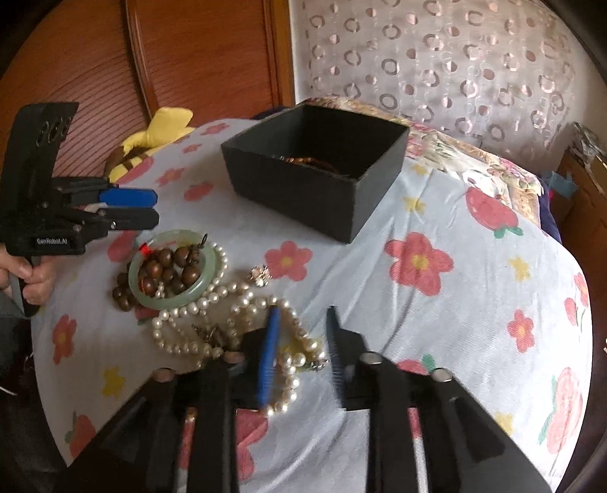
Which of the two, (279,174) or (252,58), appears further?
(252,58)

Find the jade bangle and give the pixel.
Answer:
(170, 270)

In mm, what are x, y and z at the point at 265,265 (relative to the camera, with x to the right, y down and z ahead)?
(-27, 7, 166)

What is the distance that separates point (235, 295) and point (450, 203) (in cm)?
21.6

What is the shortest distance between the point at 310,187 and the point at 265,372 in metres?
0.12

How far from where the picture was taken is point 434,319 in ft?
0.43

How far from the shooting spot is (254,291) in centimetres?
15.3

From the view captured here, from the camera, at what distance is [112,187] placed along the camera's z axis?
15.7 cm

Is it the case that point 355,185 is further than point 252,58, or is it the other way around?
point 252,58

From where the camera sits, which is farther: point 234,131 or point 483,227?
point 234,131

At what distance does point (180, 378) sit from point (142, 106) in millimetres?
949

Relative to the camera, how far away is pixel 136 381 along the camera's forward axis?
0.11m

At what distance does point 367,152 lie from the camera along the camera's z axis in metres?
0.23

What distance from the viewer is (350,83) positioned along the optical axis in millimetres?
1583

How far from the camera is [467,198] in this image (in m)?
0.20

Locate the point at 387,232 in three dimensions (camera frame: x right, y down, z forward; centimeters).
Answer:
(6.8, -1.8, 17.9)

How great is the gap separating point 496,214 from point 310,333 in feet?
0.77

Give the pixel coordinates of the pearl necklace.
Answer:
(228, 302)

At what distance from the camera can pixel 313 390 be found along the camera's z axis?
0.11 m
